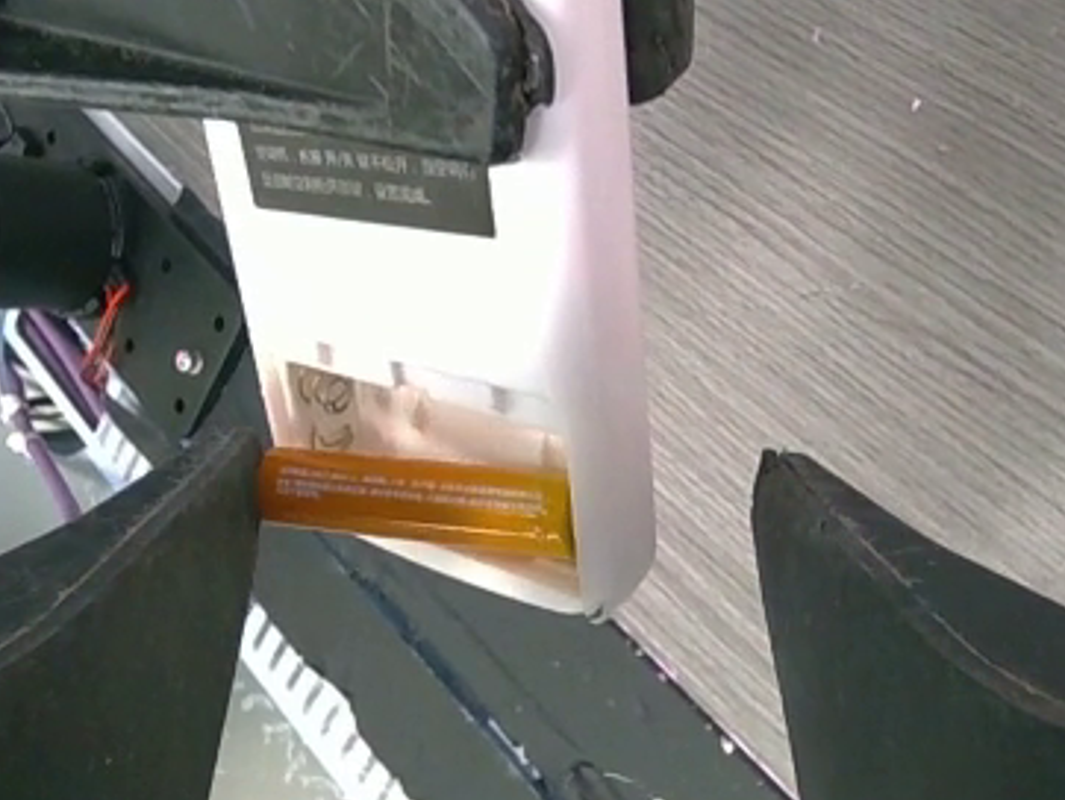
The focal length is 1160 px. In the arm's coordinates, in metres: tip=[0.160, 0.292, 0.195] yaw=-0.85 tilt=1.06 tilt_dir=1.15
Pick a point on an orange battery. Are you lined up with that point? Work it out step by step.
Orange battery: at (422, 501)
Going straight down, the gripper lands at: (506, 464)
Gap right in the picture ≈ 0.001 m
Gap up in the picture ≈ -0.003 m
Picture right, in the arm's axes = (cos(yaw), sin(yaw)) = (cos(-0.85), sin(-0.85)) = (0.660, -0.751)
Picture up, in the arm's axes = (-sin(yaw), cos(yaw)) = (0.751, 0.660)
Move = gap right · picture right + gap up · picture up = 0.001 · (0.660, -0.751) + (-0.003) · (0.751, 0.660) = (-0.002, -0.003) m
New position = tip + move = (0.160, 0.292) + (-0.002, -0.003) = (0.158, 0.289) m
Distance to move = √((-0.002)² + (-0.003)²) = 0.004 m
Lined up (within 0.02 m)? 0.004 < 0.02, so yes
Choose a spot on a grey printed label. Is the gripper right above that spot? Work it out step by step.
Grey printed label: at (369, 177)
Going straight down, the gripper lands at: (506, 464)
Gap right in the picture ≈ 0.005 m (measured parallel to the ground, though from here the point appears left of the landing spot)
Gap up in the picture ≈ 0.033 m
Picture right, in the arm's axes = (cos(yaw), sin(yaw)) = (cos(-0.85), sin(-0.85)) = (0.660, -0.751)
Picture up, in the arm's axes = (-sin(yaw), cos(yaw)) = (0.751, 0.660)
Move = gap right · picture right + gap up · picture up = 0.005 · (0.660, -0.751) + 0.033 · (0.751, 0.660) = (0.028, 0.018) m
New position = tip + move = (0.160, 0.292) + (0.028, 0.018) = (0.188, 0.310) m
Distance to move = √(0.028² + 0.018²) = 0.033 m
Lined up (within 0.02 m)? 0.033 ≥ 0.02, so no
